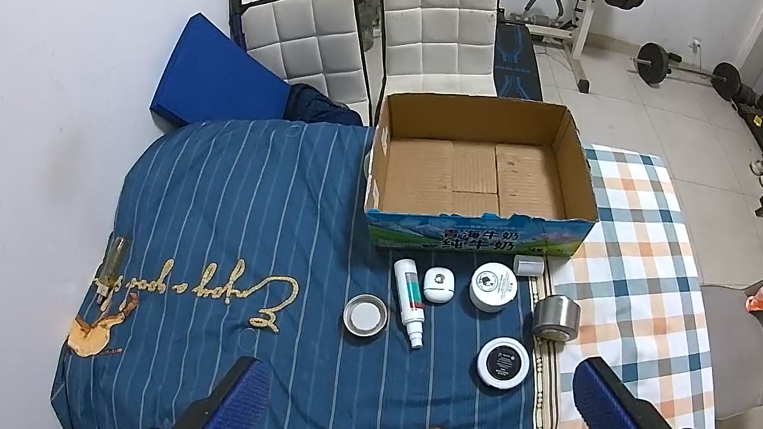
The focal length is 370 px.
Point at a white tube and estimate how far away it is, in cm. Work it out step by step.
Location: (409, 301)
Edges: (404, 259), (417, 347)
Span in pixels = sqrt((417 - 404)**2 + (347 - 259)**2) = 89 px
Real span ~ 13.0 cm
Depth = focal length * real span / span in pixels = 370 * 13.0 / 89 = 54.0 cm
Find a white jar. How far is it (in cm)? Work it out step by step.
Location: (492, 286)
Edges: (493, 263), (493, 312)
Span in pixels = 312 - 263 = 49 px
Real span ~ 7.2 cm
Depth = focal length * real span / span in pixels = 370 * 7.2 / 49 = 54.4 cm
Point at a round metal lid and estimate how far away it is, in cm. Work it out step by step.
Location: (364, 315)
Edges: (343, 316), (387, 316)
Span in pixels = 387 - 343 = 44 px
Real span ~ 6.4 cm
Depth = focal length * real span / span in pixels = 370 * 6.4 / 44 = 53.8 cm
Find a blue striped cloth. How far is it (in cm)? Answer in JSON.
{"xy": [223, 232], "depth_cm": 58.5}
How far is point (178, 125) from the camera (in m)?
0.717
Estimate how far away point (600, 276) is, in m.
0.557
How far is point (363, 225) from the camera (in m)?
0.599
